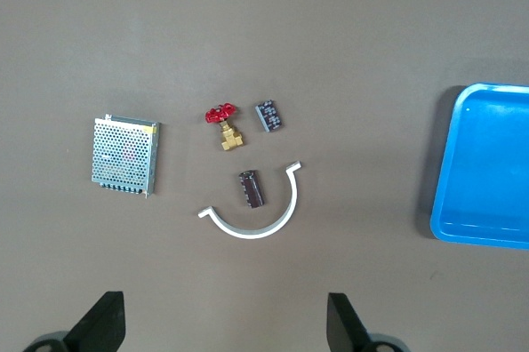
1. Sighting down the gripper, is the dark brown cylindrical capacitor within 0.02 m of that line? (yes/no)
No
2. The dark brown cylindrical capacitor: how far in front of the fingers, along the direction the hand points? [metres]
0.431
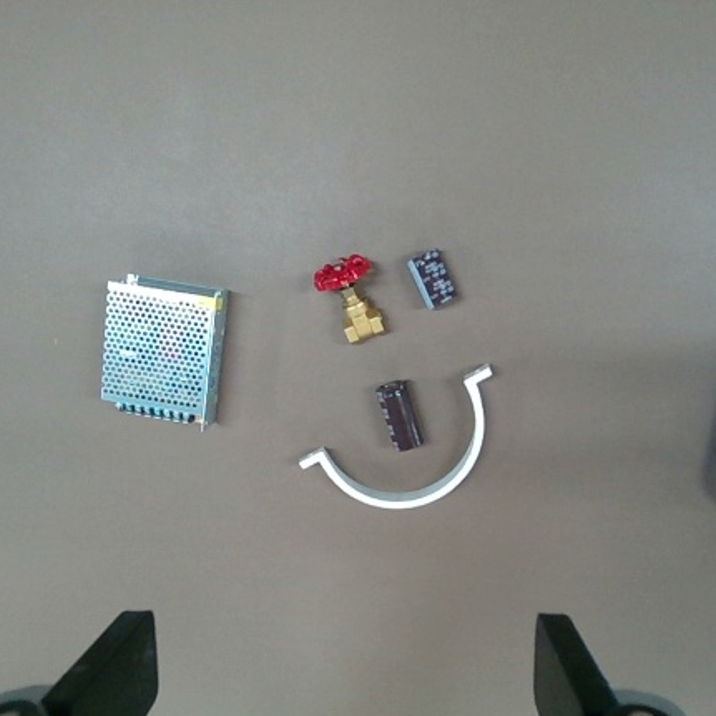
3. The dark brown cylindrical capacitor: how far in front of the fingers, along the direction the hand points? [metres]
0.431
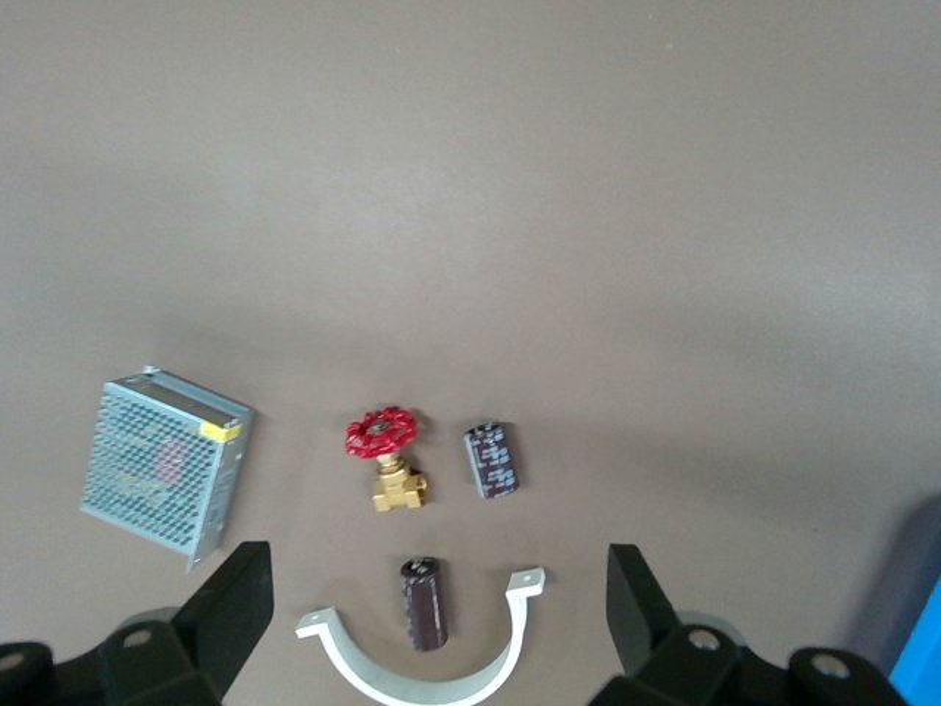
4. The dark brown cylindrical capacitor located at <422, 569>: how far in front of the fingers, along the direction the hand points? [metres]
0.252
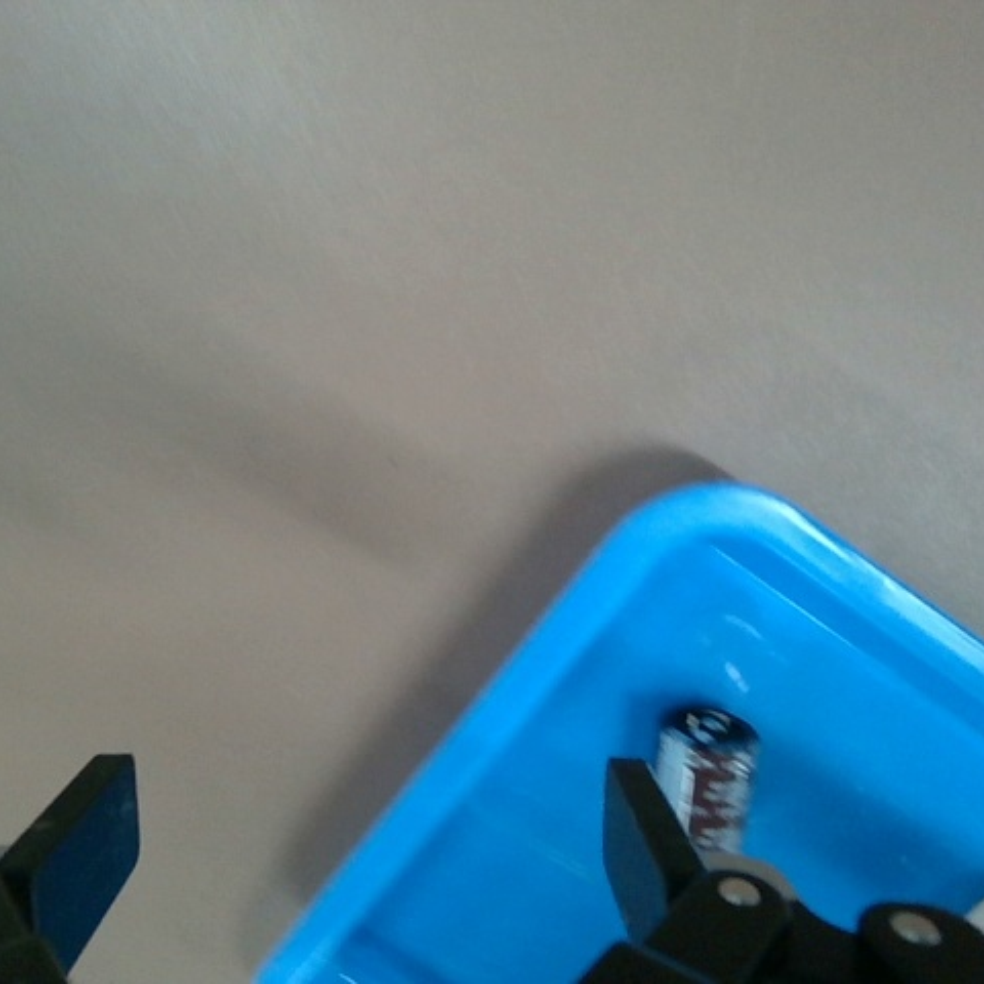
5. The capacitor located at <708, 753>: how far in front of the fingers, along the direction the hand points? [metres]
0.071
